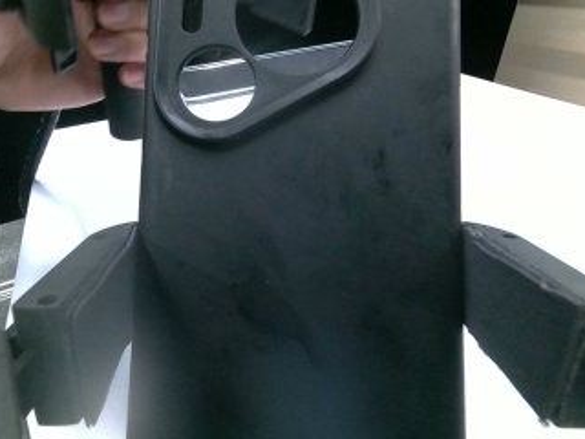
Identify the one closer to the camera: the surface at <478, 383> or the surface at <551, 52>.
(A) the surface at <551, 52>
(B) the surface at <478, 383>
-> B
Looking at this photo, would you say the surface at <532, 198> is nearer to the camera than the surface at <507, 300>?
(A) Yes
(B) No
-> B
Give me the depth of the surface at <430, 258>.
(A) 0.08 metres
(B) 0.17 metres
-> A
